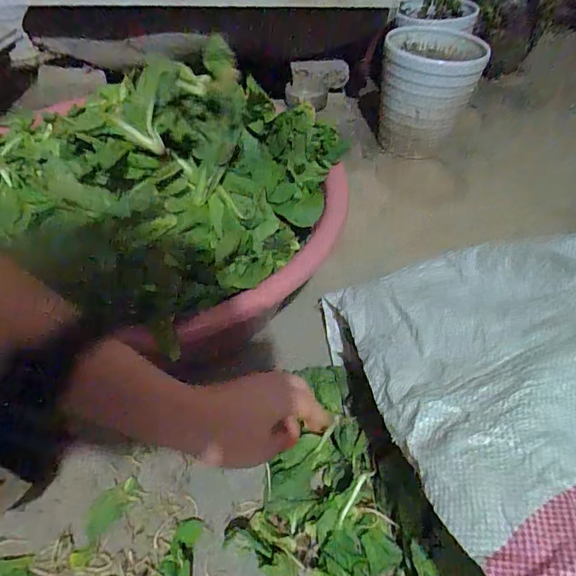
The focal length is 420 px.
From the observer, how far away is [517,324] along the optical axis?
372mm

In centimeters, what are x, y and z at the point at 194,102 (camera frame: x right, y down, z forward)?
(-9.1, -18.0, 40.9)

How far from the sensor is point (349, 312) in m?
0.495

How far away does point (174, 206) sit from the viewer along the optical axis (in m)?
0.383

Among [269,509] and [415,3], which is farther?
[415,3]

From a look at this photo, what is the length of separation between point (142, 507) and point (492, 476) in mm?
323

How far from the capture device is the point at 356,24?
2.409 feet

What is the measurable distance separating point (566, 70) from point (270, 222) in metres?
1.093

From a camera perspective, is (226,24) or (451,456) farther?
(226,24)

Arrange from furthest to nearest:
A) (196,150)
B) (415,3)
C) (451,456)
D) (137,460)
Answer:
(415,3) > (137,460) > (196,150) > (451,456)

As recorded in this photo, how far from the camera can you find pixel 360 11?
0.702 m

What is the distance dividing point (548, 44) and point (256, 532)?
4.057ft

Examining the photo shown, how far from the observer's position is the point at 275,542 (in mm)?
376

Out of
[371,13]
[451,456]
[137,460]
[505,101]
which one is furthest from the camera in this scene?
[505,101]

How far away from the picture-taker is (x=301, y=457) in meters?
0.423

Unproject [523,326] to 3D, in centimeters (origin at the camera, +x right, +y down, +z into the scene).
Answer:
(20.6, 3.4, 36.8)

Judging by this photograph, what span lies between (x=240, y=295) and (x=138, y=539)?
0.817 feet

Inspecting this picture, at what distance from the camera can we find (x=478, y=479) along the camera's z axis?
0.251 m

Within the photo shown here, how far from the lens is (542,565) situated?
20.5 cm

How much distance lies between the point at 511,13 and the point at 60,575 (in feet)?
4.161

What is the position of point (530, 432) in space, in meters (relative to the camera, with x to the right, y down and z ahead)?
(0.155, 0.092, 0.268)

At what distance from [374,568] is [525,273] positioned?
315mm

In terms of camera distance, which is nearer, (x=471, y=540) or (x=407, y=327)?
(x=471, y=540)
